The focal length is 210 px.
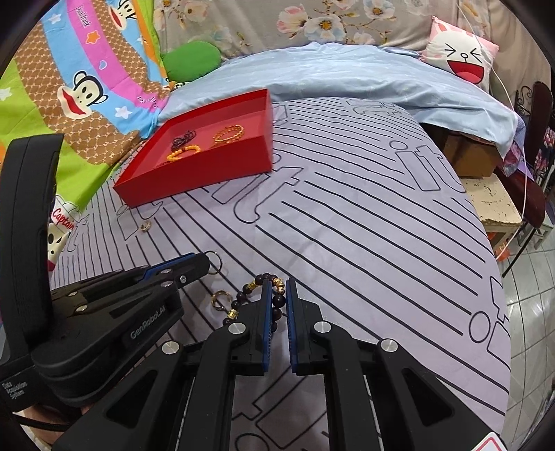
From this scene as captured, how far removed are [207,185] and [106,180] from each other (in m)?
0.375

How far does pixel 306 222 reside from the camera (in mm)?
196

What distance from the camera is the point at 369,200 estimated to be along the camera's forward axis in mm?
195

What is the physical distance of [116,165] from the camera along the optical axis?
0.432 metres

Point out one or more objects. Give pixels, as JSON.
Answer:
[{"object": "gold hoop earring", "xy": [220, 299]}, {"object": "ring", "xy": [216, 263]}, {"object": "dark bead bracelet", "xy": [249, 286]}]

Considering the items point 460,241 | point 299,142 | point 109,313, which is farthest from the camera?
point 299,142

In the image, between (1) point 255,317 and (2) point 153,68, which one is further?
(2) point 153,68

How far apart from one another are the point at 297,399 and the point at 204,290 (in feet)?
0.387

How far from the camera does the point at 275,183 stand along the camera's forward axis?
0.784 ft

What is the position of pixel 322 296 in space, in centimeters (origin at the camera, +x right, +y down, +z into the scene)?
(3.2, 4.6, 15.2)

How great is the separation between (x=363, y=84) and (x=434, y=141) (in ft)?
0.817

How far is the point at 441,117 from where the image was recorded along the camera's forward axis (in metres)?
0.357

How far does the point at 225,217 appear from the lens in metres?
0.223

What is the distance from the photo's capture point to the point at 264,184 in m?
0.242

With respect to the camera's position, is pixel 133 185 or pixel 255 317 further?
pixel 133 185

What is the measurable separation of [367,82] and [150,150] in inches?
19.92

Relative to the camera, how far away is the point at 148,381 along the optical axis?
48mm

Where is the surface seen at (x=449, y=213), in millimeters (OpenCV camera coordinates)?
(171, -20, 164)
